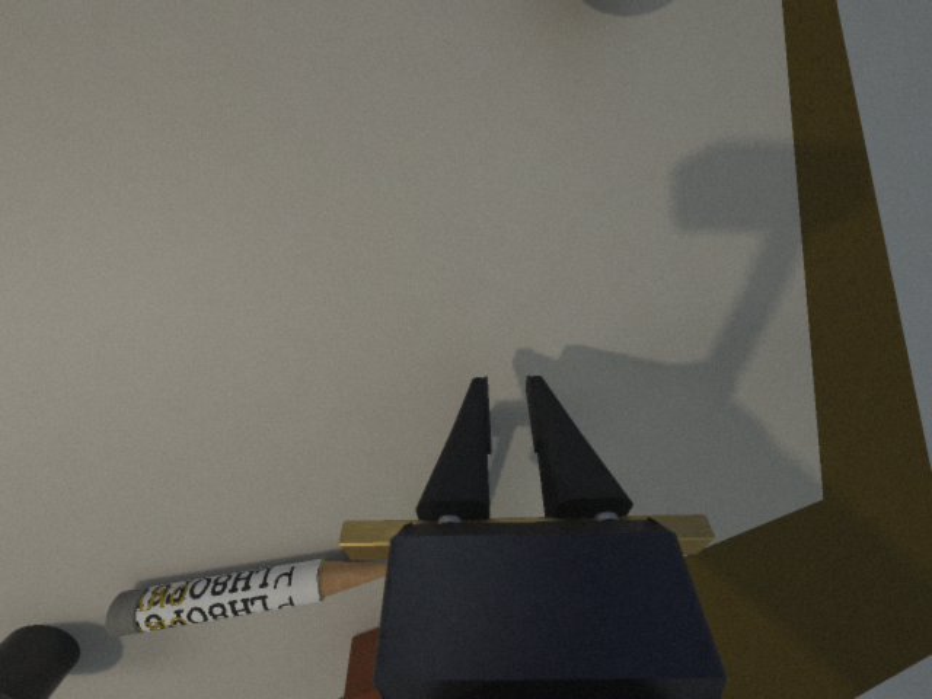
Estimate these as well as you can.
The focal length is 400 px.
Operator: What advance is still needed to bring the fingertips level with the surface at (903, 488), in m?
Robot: 0.009 m
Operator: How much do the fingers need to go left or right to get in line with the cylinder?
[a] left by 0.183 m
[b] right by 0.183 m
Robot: a
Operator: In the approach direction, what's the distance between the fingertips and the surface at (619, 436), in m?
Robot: 0.011 m
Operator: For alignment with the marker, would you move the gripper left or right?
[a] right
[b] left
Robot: b
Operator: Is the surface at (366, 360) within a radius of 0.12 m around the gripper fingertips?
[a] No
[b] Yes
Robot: b
